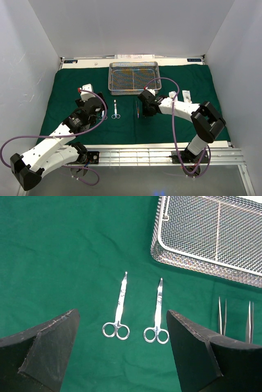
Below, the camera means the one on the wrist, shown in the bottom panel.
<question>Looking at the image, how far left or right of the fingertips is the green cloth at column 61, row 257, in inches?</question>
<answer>My estimate is 5.2 inches left.</answer>
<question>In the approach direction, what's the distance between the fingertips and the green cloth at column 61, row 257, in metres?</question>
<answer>Still 0.188 metres.</answer>
